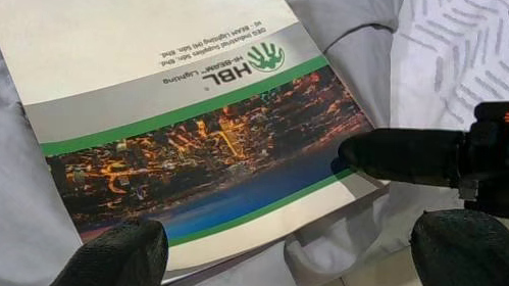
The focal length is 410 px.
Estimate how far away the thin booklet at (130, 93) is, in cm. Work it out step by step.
Real size ≈ 19.6 cm
Edge pixels: (35, 132), (302, 26)
Size in pixels = sqrt((302 - 35)^2 + (132 - 26)^2) = 287 px
Depth = focal length * real size / size in pixels = 410 * 19.6 / 287 = 28.0 cm
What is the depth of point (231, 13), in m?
0.304
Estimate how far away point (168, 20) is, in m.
0.297
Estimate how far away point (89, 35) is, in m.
0.285
